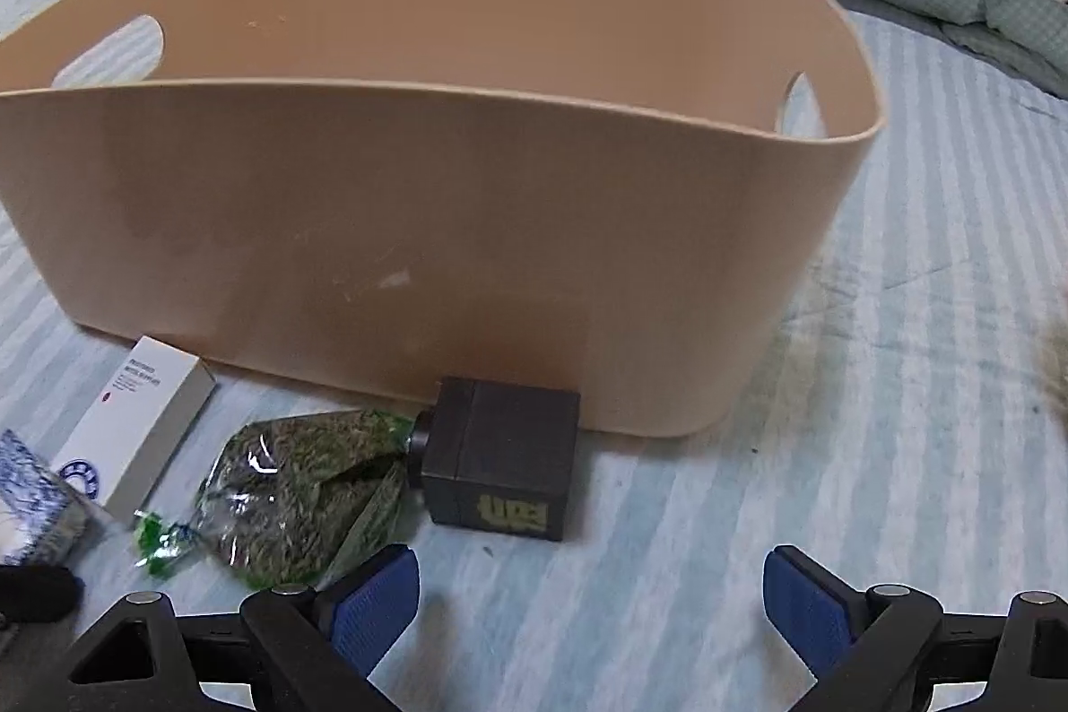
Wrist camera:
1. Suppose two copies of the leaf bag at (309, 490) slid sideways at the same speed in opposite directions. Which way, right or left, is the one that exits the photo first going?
left
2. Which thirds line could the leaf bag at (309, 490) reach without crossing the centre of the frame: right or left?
left
